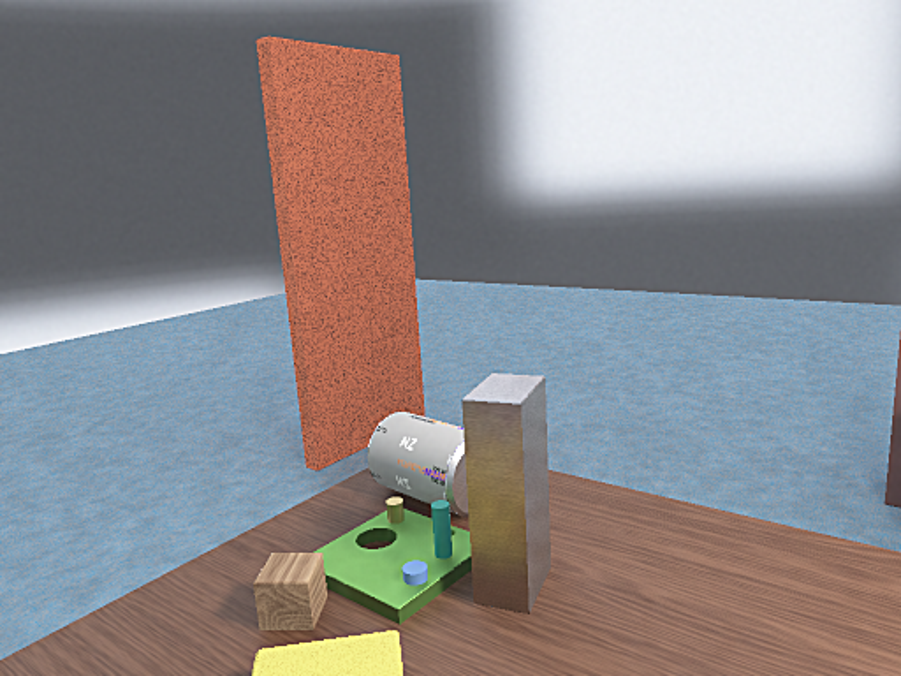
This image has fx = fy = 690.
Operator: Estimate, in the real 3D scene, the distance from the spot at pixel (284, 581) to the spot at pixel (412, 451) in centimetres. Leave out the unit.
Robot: 18.0
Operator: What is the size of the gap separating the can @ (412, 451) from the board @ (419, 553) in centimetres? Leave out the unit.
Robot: 1.5
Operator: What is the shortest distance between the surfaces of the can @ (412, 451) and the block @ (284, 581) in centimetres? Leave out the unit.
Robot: 12.5
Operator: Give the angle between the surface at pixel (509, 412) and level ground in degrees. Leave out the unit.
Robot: 89
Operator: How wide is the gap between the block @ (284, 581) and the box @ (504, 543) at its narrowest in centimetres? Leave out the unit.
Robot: 10.7
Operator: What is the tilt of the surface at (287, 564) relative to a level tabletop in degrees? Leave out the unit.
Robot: 0
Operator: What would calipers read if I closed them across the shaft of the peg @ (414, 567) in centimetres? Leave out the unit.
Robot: 1.8
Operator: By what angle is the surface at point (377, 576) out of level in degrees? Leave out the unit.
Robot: 0
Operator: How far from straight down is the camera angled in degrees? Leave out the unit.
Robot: 77
